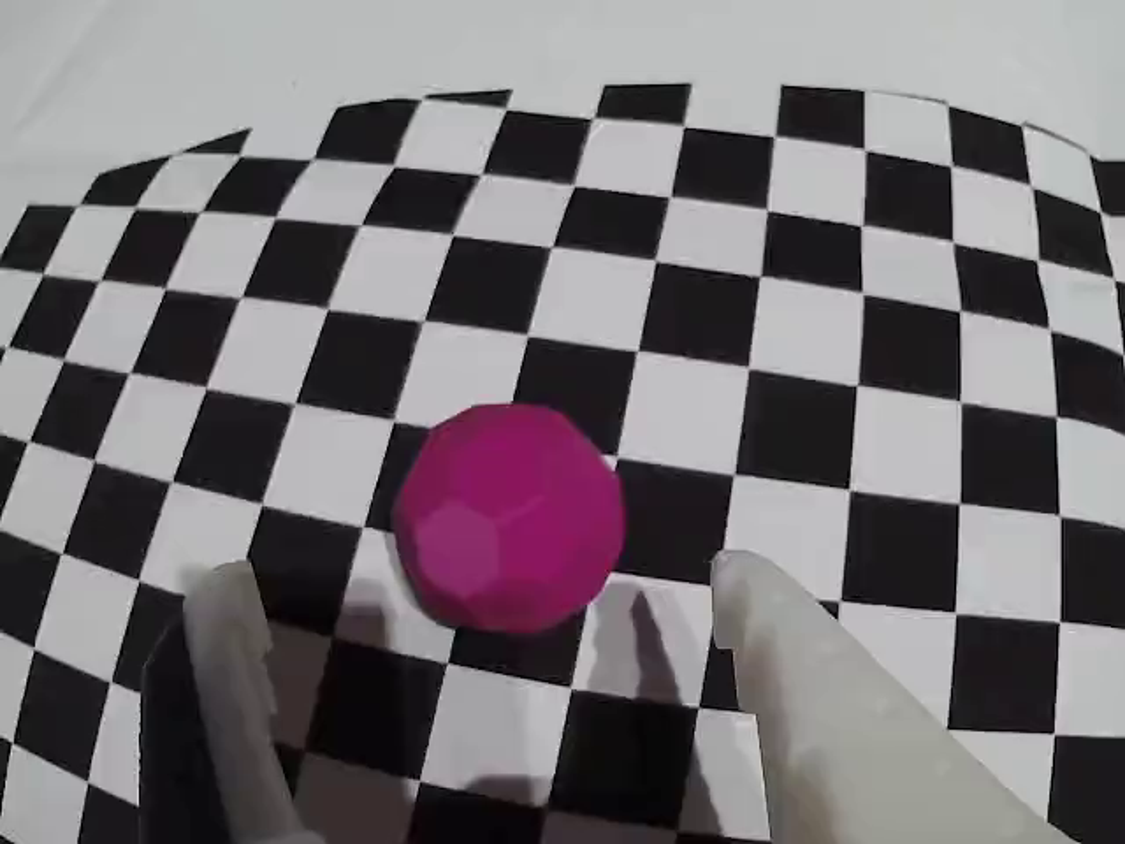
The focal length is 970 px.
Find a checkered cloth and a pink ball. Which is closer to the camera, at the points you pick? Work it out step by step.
Checkered cloth: at (821, 312), depth ~ 17.7 cm
Pink ball: at (510, 510), depth ~ 12.6 cm
Depths: 12.6 < 17.7
Answer: pink ball
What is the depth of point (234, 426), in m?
0.166
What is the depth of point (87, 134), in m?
0.207
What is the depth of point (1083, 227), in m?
0.191
